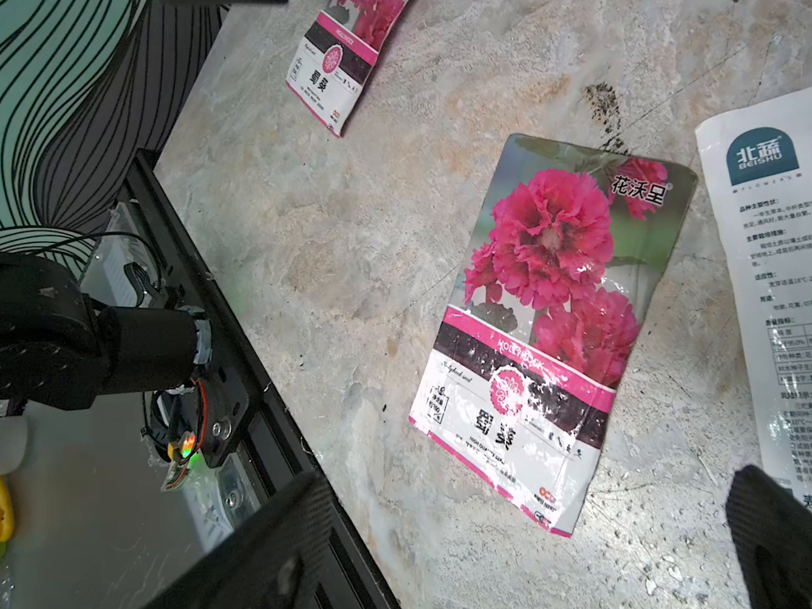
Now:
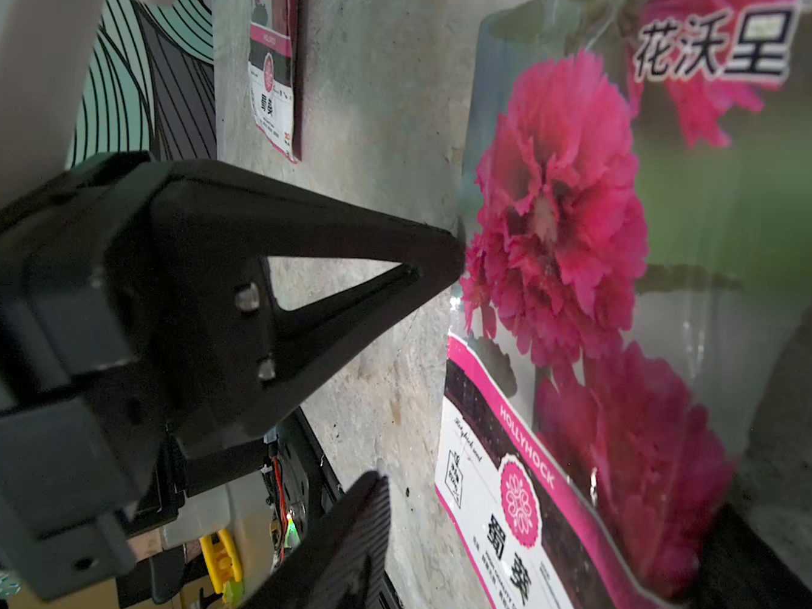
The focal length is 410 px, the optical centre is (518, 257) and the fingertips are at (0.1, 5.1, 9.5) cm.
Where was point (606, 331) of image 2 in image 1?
[586, 285]
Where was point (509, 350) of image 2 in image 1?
[513, 305]
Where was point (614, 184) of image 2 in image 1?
[598, 227]
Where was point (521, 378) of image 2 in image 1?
[522, 318]
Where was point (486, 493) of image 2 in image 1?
[475, 399]
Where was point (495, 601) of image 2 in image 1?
[477, 464]
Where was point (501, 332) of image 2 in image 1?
[506, 296]
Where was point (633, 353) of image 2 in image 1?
[601, 292]
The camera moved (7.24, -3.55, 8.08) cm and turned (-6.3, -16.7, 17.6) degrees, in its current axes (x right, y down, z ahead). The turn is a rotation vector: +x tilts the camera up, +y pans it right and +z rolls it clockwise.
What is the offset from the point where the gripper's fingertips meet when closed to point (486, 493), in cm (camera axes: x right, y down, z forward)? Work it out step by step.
Match in image 1: (475, 399)
Lens distortion: small
Without the rotation = (475, 399) rotated by (6.3, 16.7, -17.6) degrees = (632, 342)
Disparity in y = 342 - 493 = -151 px
Pixels from centre = 342 - 257 = 85 px
Depth = (focal length · move down - pixels from centre · move ahead) / disparity = (410 · (-3.55) - 85 · 8.08) / (-151) = (-1455.5 - 686.8) / (-151) = -2142.3 / (-151) = 14.2 cm
Right of the camera ≈ -1.1 cm
Down from the camera ≈ 7.6 cm
Offset = (right, down, depth) - fingertips = (-1.1, 7.6, 14.2) - (0.1, 5.1, 9.5) = (-1.2, 2.5, 4.7) cm
Between the fingers? no
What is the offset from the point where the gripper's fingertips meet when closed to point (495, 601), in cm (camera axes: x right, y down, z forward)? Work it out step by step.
Match in image 1: (477, 464)
Lens distortion: small
Without the rotation = (477, 464) rotated by (6.3, 16.7, -17.6) degrees = (653, 401)
Disparity in y = 401 - 601 = -200 px
Pixels from centre = 401 - 257 = 144 px
Depth = (focal length · move down - pixels from centre · move ahead) / disparity = (410 · (-3.55) - 144 · 8.08) / (-200) = (-1455.5 - 1163.52) / (-200) = -2619.02 / (-200) = 13.1 cm
Right of the camera ≈ -0.8 cm
Down from the camera ≈ 10.3 cm
Offset = (right, down, depth) - fingertips = (-0.8, 10.3, 13.1) - (0.1, 5.1, 9.5) = (-0.9, 5.2, 3.6) cm
Between the fingers? no
